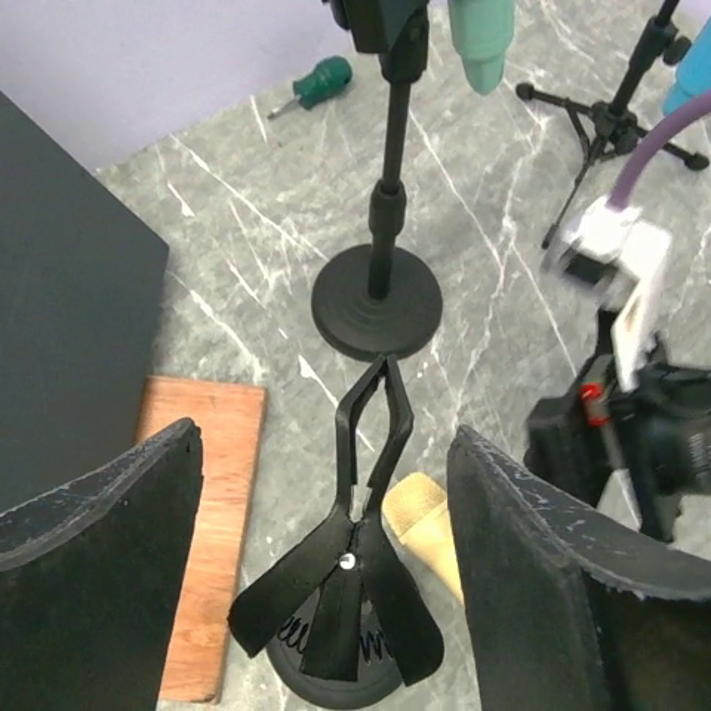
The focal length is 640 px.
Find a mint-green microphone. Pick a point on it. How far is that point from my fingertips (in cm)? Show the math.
Where the fingertips would meet: at (324, 434), depth: about 14.9 cm
Mint-green microphone: at (476, 51), depth: about 32.5 cm
Ahead = object depth - fingertip depth = 32.5 - 14.9 = 17.6 cm
Right of the fingertips: about 7.0 cm
Down from the fingertips: about -17.5 cm
Total distance = sqrt(ahead^2 + right^2 + down^2) = sqrt(17.6^2 + 7.0^2 + (-17.5)^2) = 25.8 cm
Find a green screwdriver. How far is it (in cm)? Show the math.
Pixel: (323, 82)
Edge pixels: (285, 112), (348, 63)
Size in the image = sqrt((348 - 285)^2 + (112 - 63)^2) = 80 px
Actual size: about 7.8 cm
Distance = focal length * actual size / size in the image = 640 * 7.8 / 80 = 62.4 cm
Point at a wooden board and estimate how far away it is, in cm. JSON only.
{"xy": [224, 406], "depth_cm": 48.8}
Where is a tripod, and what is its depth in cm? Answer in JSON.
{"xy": [621, 132], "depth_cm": 56.1}
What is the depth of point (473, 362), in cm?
52.5
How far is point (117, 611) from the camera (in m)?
0.089
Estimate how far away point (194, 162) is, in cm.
60.9
